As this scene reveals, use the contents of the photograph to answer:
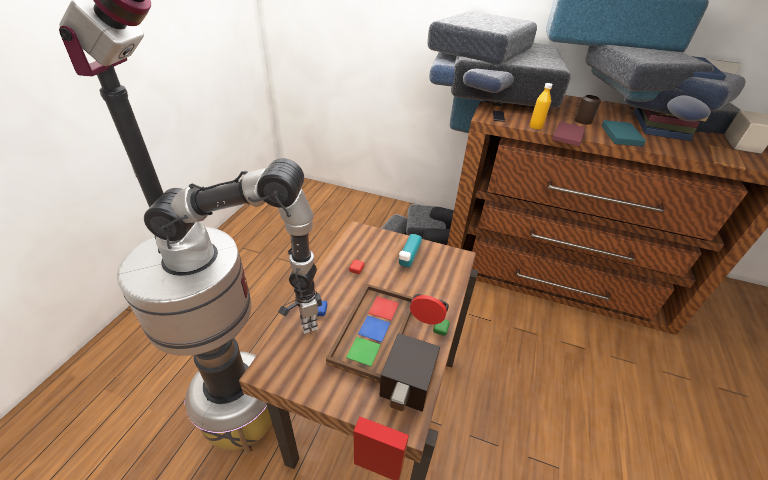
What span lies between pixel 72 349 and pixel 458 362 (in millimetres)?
2134

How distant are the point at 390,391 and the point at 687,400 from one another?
1915 mm

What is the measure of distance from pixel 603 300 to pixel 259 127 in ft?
9.364

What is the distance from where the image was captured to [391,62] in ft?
9.120

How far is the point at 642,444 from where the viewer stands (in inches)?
75.77

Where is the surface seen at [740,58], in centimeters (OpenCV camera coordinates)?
(193.6, -98.6, 213.2)

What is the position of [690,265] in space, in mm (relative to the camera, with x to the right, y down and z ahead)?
(1679, 140, 2150)

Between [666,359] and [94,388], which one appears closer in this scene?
[94,388]

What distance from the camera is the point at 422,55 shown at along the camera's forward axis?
268.1 centimetres

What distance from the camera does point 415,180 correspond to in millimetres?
3295

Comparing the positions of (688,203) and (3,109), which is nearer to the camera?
(3,109)

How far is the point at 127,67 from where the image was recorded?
2.047 meters

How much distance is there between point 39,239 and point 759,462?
141.22 inches

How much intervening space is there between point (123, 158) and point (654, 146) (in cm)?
277.0

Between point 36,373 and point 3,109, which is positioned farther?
point 36,373

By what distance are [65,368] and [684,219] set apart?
10.948 feet

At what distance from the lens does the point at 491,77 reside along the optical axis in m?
1.964

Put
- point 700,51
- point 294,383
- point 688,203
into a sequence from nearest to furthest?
1. point 294,383
2. point 688,203
3. point 700,51

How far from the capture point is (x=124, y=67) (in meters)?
2.032

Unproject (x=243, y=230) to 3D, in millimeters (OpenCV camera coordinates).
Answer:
(-1094, -74, 3056)

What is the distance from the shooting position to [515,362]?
7.382ft

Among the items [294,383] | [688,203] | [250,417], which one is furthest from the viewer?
[688,203]

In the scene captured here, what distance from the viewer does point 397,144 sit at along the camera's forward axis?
3151 millimetres
